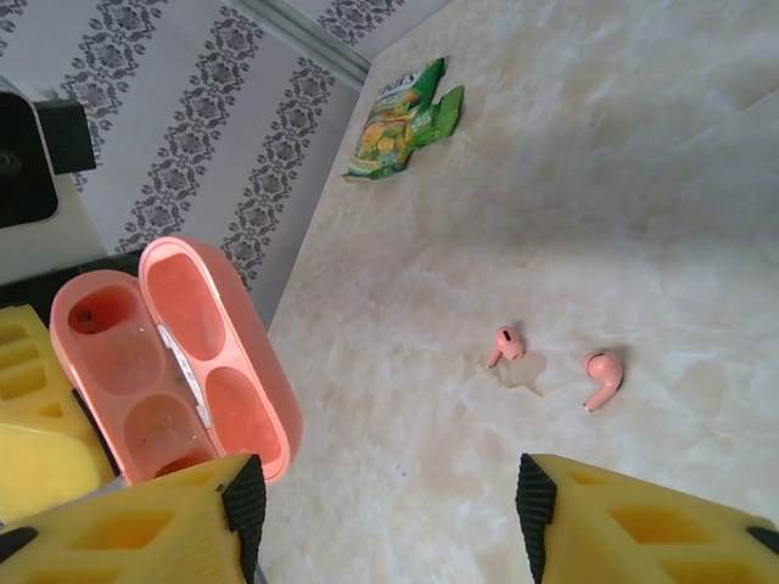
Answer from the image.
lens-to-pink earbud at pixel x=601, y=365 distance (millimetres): 245
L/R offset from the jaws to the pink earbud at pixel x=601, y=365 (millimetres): 109 right
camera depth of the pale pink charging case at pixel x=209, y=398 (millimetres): 115
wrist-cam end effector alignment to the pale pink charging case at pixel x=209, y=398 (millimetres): 44 left, then 0 up
